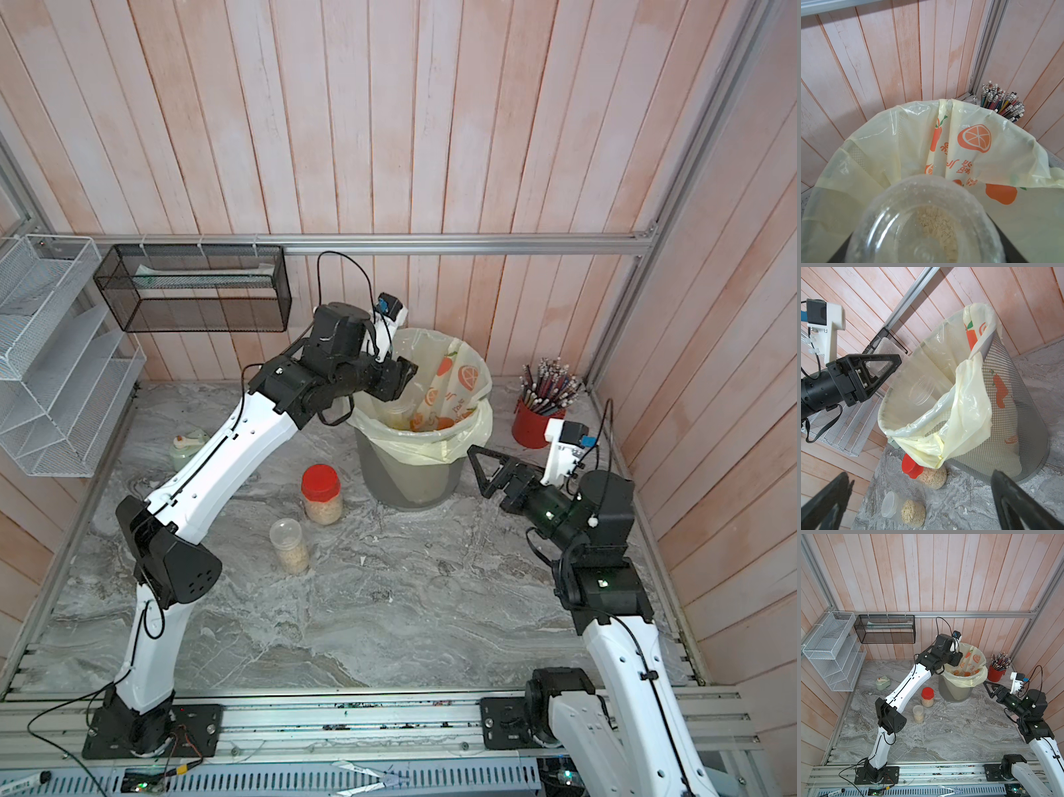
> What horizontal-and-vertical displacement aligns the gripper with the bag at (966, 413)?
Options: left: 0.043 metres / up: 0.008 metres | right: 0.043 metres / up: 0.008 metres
right: 0.043 metres / up: 0.008 metres
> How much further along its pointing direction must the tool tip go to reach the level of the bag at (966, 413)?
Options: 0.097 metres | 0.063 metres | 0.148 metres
0.063 metres
